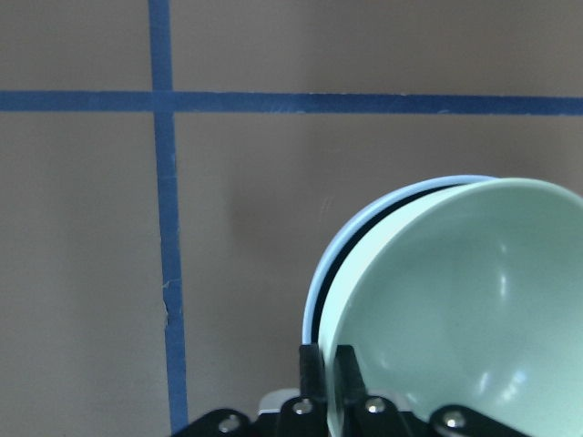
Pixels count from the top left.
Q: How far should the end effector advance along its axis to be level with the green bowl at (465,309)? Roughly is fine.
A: 0.03 m
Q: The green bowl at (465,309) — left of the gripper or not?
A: no
